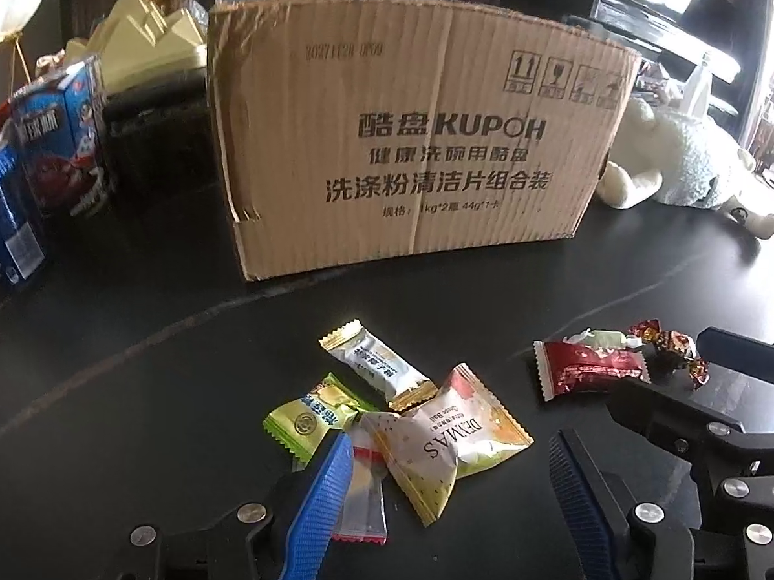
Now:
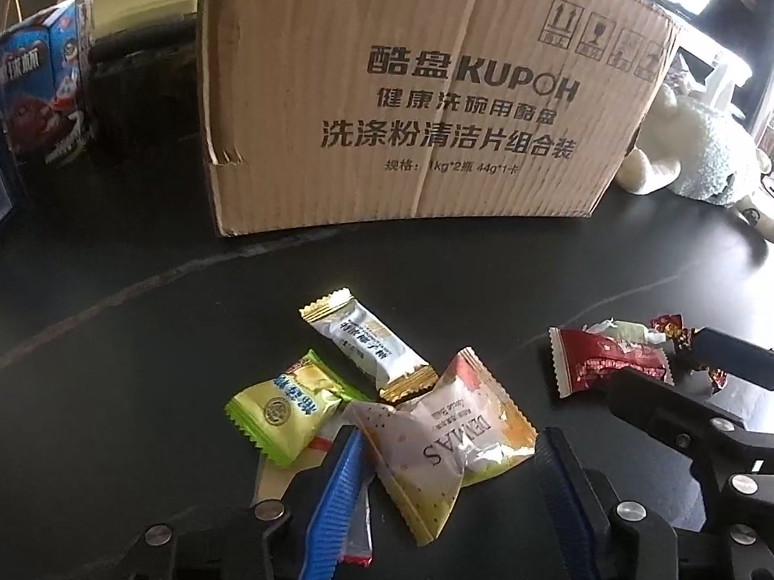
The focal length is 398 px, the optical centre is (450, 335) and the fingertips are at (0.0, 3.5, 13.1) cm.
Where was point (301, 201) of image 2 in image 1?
[313, 247]
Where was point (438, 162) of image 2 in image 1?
[427, 205]
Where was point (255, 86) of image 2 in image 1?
[265, 156]
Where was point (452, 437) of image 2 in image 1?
[446, 435]
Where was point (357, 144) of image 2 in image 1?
[357, 197]
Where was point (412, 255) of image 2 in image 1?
[412, 287]
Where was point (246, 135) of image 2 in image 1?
[262, 197]
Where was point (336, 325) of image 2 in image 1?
[350, 352]
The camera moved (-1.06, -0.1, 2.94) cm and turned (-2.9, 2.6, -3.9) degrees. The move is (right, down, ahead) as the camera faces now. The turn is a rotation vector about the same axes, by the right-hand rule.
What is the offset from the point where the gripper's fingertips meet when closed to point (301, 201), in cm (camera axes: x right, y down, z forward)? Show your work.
Match in image 1: (313, 247)
Lens distortion: too large to triangulate
Depth by eye ≈ 16.7 cm
Right of the camera ≈ -6.9 cm
Down from the camera ≈ -6.2 cm
From the fingertips = (right, down, depth) - fingertips = (-6.9, -6.2, 16.7) - (0.0, 3.5, 13.1) = (-6.9, -9.7, 3.6) cm
Between the fingers? no
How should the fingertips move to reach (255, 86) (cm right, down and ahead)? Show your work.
Match in image 1: (265, 156)
Lens distortion: too large to triangulate
Depth by eye ≈ 11.2 cm
Right of the camera ≈ -7.2 cm
Down from the camera ≈ -9.2 cm
From the fingertips = (right, down, depth) - fingertips = (-7.2, -9.2, 11.2) - (0.0, 3.5, 13.1) = (-7.2, -12.7, -1.9) cm
Between the fingers? no
